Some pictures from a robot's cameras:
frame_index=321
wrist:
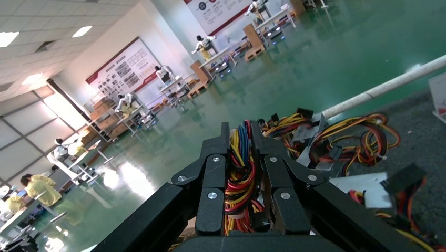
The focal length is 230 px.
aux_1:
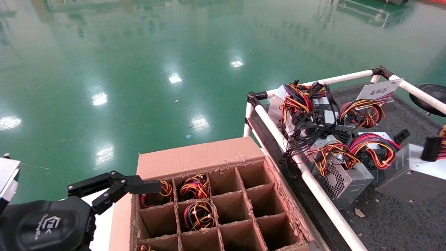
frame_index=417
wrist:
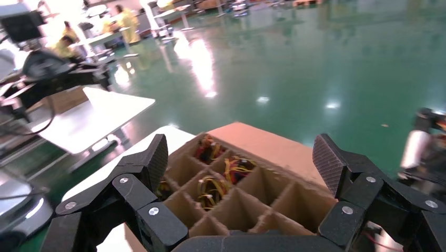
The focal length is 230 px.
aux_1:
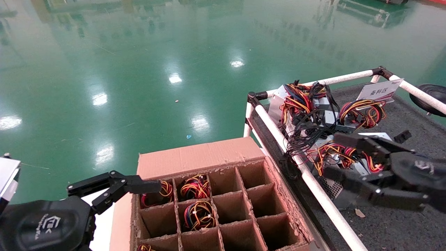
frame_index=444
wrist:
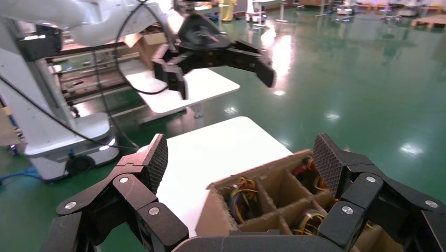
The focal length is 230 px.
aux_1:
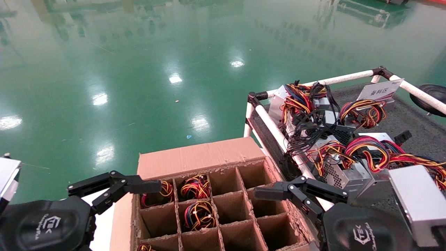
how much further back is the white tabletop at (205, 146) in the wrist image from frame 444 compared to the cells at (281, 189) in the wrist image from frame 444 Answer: Approx. 0.534 meters
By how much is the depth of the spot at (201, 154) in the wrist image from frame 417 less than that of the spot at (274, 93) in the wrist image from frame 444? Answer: 2.506 meters
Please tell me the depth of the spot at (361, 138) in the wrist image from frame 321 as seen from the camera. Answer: Approx. 0.392 meters
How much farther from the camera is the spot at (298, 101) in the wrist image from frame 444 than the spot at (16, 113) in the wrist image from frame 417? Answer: 2.630 meters
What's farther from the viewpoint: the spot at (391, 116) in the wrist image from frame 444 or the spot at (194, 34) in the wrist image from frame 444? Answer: The spot at (391, 116) in the wrist image from frame 444
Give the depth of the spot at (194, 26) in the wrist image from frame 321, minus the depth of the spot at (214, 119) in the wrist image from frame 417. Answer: 4.042 meters
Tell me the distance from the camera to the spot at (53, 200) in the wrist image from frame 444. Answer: Approx. 1.774 meters
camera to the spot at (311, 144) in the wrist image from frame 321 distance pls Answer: Approx. 0.423 meters
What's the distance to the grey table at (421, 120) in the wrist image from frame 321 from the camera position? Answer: Approx. 0.537 meters
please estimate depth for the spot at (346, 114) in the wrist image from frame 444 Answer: Approx. 2.608 meters
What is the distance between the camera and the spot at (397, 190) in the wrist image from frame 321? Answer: Approx. 0.289 meters
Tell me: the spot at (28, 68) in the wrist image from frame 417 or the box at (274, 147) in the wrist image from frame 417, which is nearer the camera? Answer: The spot at (28, 68) in the wrist image from frame 417
